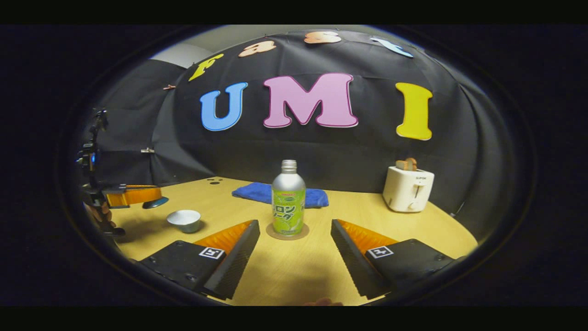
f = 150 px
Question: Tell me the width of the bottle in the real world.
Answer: About 6.3 cm

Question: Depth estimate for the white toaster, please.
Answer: About 33.0 cm

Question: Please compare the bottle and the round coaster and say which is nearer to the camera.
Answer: The bottle

